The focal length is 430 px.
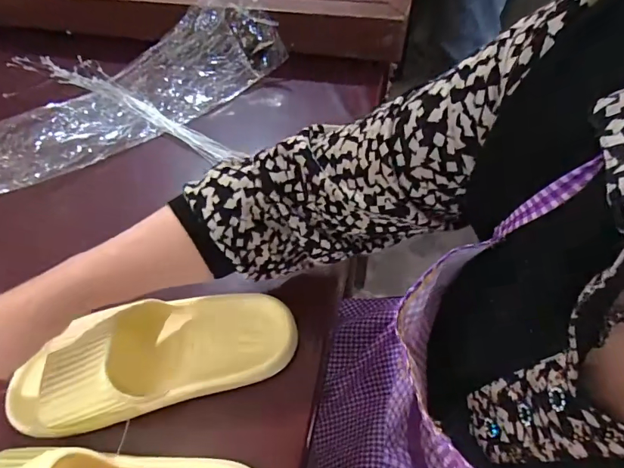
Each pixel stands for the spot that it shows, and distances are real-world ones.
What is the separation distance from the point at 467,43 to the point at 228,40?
2.723 ft

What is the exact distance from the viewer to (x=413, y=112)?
27.2 cm

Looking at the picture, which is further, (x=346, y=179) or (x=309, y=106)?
(x=309, y=106)

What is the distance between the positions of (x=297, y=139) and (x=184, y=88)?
0.356 m

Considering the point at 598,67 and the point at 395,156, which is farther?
the point at 395,156

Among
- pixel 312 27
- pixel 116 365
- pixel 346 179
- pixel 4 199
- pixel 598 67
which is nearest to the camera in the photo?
pixel 598 67

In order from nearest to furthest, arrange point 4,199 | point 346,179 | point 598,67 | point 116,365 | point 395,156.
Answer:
point 598,67 → point 395,156 → point 346,179 → point 116,365 → point 4,199

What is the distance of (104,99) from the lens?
1.994 feet

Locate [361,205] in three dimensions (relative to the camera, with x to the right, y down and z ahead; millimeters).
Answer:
(35, -20, 304)

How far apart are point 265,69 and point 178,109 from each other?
0.137 meters

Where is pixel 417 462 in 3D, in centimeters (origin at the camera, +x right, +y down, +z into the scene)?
(11.2, 24.5, 46.0)

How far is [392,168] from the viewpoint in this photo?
0.916 feet

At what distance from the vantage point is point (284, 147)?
0.327m

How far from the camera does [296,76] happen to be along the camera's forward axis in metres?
0.630

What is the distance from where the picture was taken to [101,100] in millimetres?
608

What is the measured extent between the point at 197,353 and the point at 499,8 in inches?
47.25

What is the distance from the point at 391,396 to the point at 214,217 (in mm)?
357

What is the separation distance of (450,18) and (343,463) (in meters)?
1.053

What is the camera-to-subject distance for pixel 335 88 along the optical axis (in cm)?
61.9

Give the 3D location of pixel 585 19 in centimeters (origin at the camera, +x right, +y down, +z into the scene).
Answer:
(12.5, -9.8, 20.4)

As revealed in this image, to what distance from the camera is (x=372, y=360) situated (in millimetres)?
603

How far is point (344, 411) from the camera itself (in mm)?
593

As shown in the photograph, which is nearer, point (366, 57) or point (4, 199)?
point (4, 199)
